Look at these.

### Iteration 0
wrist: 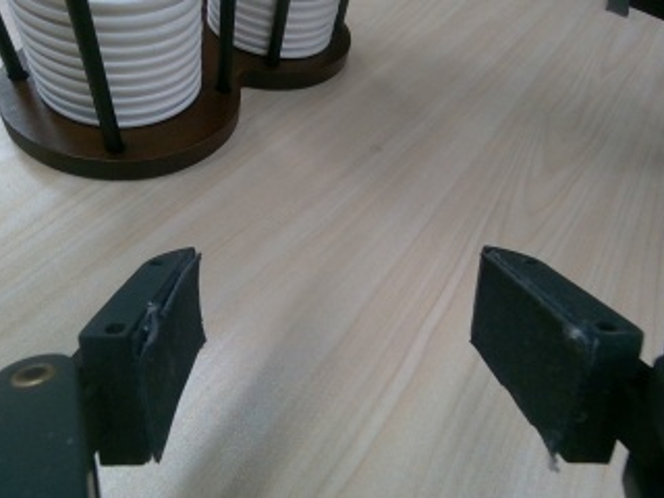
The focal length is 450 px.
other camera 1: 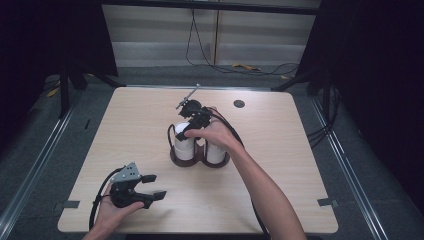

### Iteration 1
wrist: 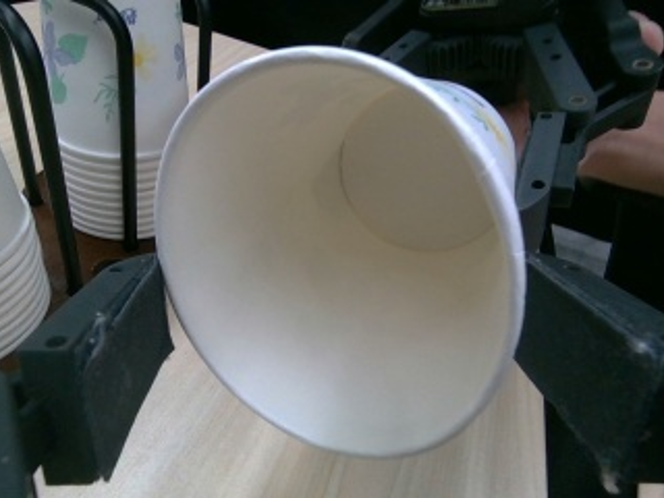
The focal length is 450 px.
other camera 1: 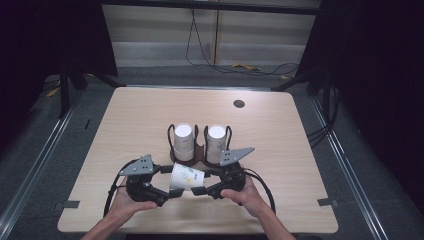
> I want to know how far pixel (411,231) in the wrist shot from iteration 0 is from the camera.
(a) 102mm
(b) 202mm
(b)
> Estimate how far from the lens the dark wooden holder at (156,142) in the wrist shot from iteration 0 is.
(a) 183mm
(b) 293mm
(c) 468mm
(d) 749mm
(a)
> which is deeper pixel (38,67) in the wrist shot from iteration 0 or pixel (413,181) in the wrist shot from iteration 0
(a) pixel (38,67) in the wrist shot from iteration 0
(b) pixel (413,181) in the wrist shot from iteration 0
(b)
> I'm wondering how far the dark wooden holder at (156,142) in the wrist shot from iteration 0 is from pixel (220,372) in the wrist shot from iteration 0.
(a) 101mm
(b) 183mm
(a)
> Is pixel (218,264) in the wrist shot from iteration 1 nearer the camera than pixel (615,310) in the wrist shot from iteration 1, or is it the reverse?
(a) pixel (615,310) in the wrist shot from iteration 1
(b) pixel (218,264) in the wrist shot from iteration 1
(a)
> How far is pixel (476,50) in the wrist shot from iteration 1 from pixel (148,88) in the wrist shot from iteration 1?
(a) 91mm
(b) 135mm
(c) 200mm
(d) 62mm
(b)
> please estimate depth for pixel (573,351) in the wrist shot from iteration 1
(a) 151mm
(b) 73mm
(b)
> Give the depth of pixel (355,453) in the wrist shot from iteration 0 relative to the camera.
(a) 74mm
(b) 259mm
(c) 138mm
(c)
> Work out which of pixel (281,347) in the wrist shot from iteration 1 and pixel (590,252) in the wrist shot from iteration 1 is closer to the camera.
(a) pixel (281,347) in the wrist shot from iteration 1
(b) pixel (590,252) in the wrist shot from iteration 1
(a)
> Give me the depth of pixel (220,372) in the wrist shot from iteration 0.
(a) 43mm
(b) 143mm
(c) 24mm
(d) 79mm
(b)
